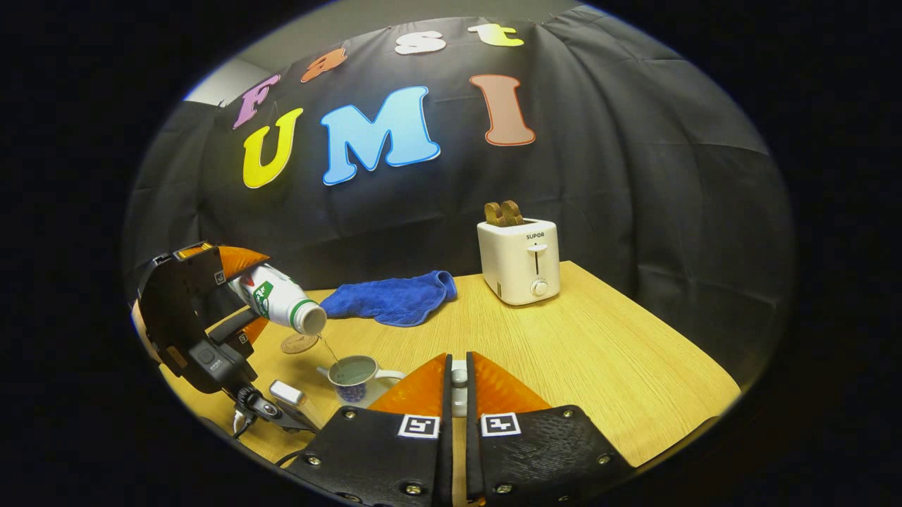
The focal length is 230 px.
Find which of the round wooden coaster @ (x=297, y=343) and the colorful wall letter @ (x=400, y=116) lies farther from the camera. the colorful wall letter
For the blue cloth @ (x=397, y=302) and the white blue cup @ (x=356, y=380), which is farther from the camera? the blue cloth
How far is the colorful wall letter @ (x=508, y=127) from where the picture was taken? around 56.1 centimetres
